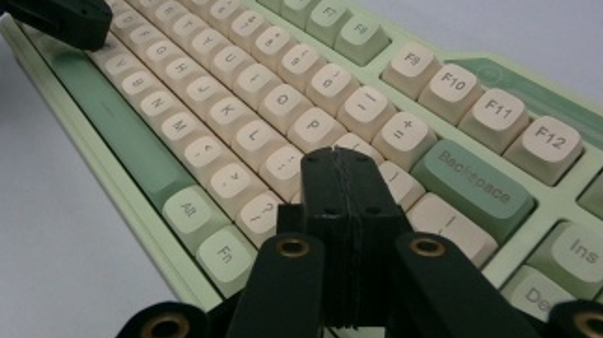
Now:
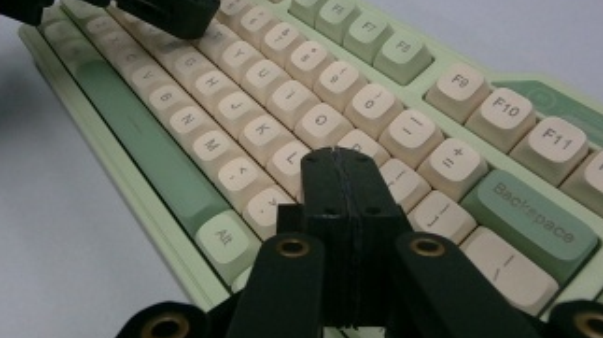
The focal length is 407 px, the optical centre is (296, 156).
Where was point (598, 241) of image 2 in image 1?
[534, 202]
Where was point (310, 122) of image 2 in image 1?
[272, 101]
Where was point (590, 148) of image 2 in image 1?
[530, 117]
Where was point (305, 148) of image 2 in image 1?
[267, 126]
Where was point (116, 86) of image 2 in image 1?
[91, 75]
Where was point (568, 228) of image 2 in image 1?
[505, 190]
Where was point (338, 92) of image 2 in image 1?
[299, 73]
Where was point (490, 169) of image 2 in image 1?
[438, 139]
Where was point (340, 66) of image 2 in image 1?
[301, 49]
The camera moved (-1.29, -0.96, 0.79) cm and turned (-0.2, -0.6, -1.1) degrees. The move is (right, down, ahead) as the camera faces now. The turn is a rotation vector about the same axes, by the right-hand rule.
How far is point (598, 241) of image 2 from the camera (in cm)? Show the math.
Match in image 1: (534, 202)
Lens distortion: small
Corrected for the turn = (534, 202) rotated by (0.2, 0.6, 1.1) degrees = (539, 205)
Disparity in x = 539 - 598 = -59 px
Pixels from centre = 539 - 296 = 243 px
Depth = (focal length · move right - pixels from centre · move ahead) / disparity = (407 · (-1.29) - 243 · 0.79) / (-59) = (-525.03 - 191.97) / (-59) = -717 / (-59) = 12.2 cm
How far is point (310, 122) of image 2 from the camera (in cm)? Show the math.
Match in image 1: (272, 101)
Lens distortion: small
Corrected for the turn = (272, 101) rotated by (0.2, 0.6, 1.1) degrees = (277, 99)
Disparity in x = 277 - 310 = -33 px
Pixels from centre = 277 - 296 = -19 px
Depth = (focal length · move right - pixels from centre · move ahead) / disparity = (407 · (-1.29) - (-19) · 0.79) / (-33) = (-525.03 - (-15.01)) / (-33) = -510.02 / (-33) = 15.5 cm
